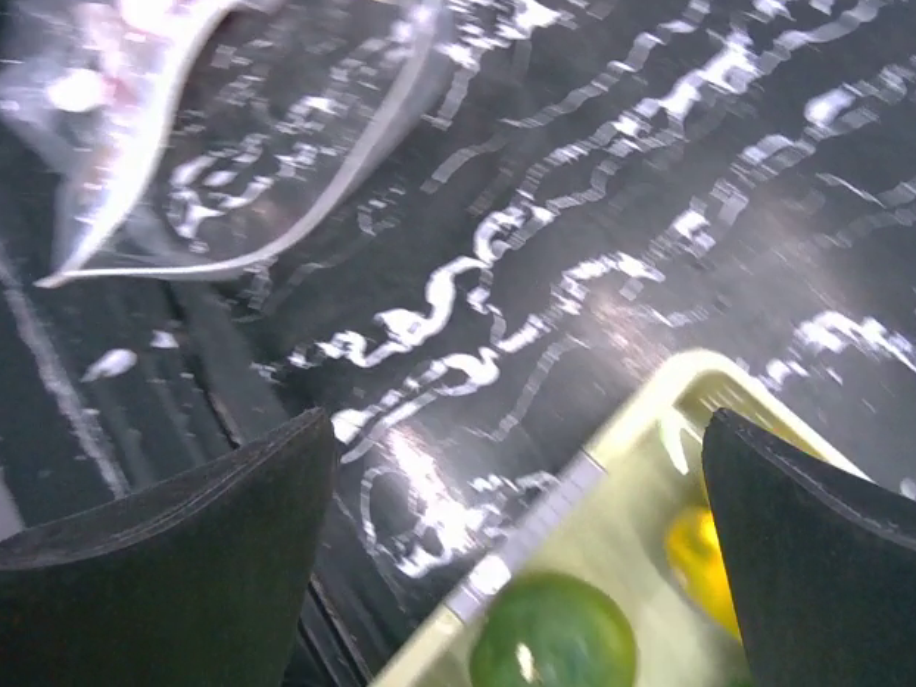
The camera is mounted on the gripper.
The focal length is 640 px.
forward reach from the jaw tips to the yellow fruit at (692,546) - 3cm.
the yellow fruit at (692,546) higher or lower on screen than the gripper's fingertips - Lower.
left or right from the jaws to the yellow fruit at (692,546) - Right.
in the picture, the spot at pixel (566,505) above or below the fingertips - Below.
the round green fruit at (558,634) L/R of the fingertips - Right.
